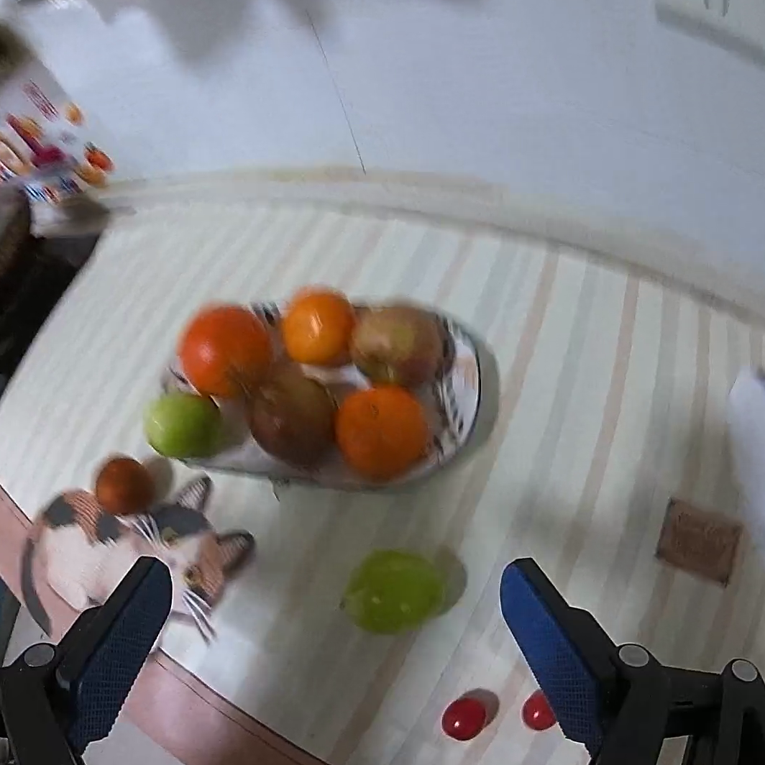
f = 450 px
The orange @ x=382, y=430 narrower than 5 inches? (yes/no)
Yes.
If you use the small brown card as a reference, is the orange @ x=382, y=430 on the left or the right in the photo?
Left.
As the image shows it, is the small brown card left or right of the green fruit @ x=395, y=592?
Right.
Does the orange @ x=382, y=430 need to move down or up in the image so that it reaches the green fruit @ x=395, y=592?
Down.
